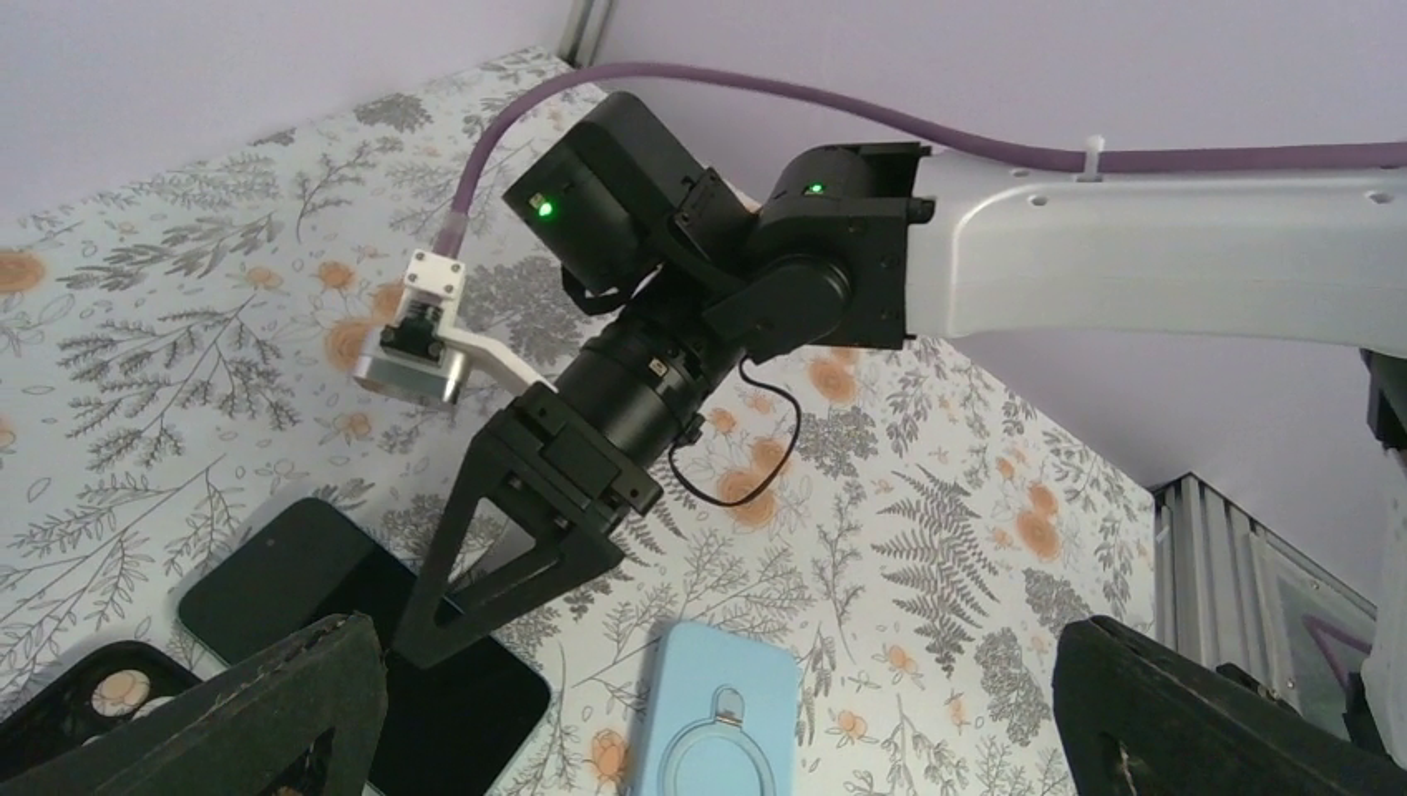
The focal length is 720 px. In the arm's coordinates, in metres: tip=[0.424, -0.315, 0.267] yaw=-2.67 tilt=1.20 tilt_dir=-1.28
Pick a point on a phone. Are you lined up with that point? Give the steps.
Phone: pixel (309, 571)
Going straight down, the gripper lands: below the picture
Error right in the picture ≈ -0.088 m
Error up in the picture ≈ 0.110 m
Picture right, in the arm's axes = (cos(yaw), sin(yaw)) = (cos(-2.67), sin(-2.67)) = (-0.891, -0.454)
Picture up, in the arm's axes = (-sin(yaw), cos(yaw)) = (0.454, -0.891)
Move = error right × picture right + error up × picture up = -0.088 × (-0.891, -0.454) + 0.110 × (0.454, -0.891) = (0.128, -0.058) m
Target = tip + move = (0.424, -0.315) + (0.128, -0.058) = (0.552, -0.373) m
Length of the move = √(0.128² + (-0.058)²) = 0.141 m
Lined up (within 0.02 m)? 0.141 ≥ 0.02, so no
